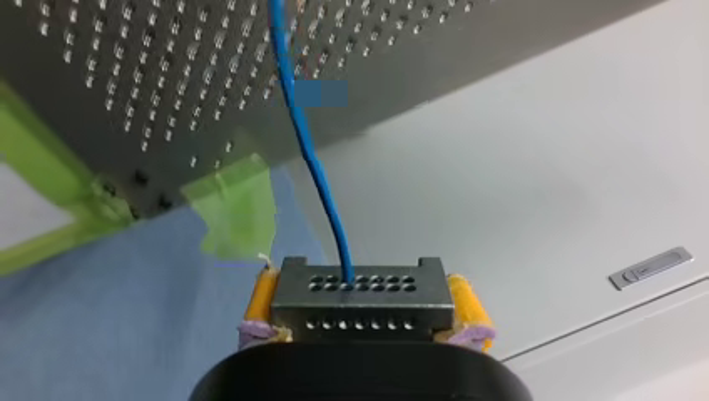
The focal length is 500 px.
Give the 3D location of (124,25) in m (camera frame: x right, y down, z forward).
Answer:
(-0.141, -0.115, 0.308)

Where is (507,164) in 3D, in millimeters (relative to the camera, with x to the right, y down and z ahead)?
(224, -74, 746)

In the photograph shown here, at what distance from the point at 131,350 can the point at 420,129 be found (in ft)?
1.567

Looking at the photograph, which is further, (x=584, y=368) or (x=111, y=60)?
(x=584, y=368)

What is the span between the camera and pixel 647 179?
2.430ft

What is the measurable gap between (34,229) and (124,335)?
16.4 cm

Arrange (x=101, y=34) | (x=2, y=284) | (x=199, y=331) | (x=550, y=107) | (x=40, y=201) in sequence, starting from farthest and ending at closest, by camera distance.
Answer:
(x=550, y=107)
(x=199, y=331)
(x=2, y=284)
(x=40, y=201)
(x=101, y=34)

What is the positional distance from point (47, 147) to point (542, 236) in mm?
647

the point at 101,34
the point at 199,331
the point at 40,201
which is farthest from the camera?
the point at 199,331

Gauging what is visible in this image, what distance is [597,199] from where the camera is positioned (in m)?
0.748

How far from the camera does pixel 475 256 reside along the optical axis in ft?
2.522

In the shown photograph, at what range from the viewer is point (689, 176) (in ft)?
2.425

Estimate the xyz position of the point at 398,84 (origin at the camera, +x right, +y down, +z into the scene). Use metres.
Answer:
(0.032, -0.099, 0.380)

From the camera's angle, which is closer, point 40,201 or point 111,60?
point 111,60

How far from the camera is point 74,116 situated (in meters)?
0.337

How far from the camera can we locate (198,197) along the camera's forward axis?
0.403m

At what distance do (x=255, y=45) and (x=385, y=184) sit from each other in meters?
0.453

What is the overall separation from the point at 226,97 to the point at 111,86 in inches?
2.87

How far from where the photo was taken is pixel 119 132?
1.154 feet

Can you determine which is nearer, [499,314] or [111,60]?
[111,60]

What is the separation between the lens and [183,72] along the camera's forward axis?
13.16 inches

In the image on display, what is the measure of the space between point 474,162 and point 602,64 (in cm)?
21.1

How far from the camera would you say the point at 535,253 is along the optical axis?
0.762 m
